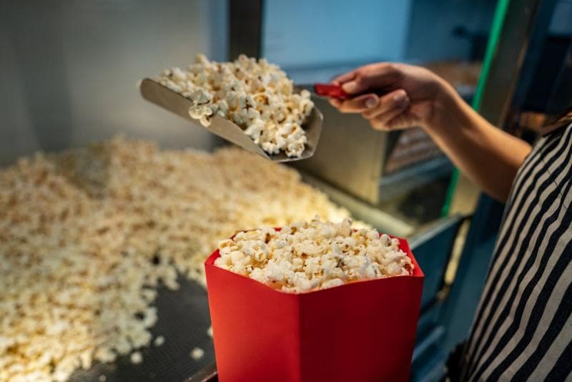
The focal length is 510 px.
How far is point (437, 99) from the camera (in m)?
0.545
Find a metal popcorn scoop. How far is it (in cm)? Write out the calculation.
Position in the image: (225, 124)
Opposite edges: (141, 94), (315, 148)
Size in the image = sqrt((315 - 141)^2 + (148 - 94)^2) = 182 px
Actual size: about 15.5 cm
Distance from the camera = focal length * actual size / size in the image = 510 * 15.5 / 182 = 43.4 cm
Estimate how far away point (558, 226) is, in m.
0.382
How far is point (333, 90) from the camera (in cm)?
51.2
